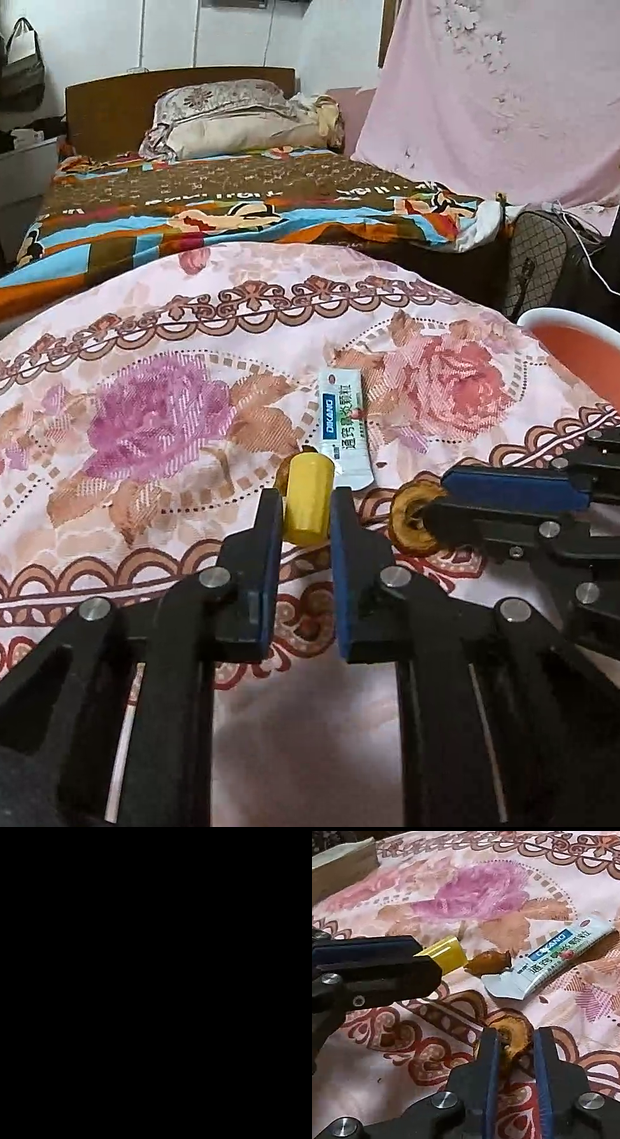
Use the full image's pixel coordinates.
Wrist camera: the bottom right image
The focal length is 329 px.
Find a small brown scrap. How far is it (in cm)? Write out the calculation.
Location: (490, 962)
Edges: (464, 968), (512, 958)
Apparent size = √((512 - 464)² + (968 - 958)²) = 49 px
Real size ≈ 2.6 cm
Depth = focal length × real size / apparent size = 329 × 2.6 / 49 = 17.5 cm
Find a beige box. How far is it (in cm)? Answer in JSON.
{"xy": [324, 880], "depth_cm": 30.1}
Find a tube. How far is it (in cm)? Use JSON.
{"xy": [551, 962], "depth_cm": 16.3}
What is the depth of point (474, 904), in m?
0.223
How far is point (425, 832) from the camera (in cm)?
40.5
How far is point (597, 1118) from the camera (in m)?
0.071
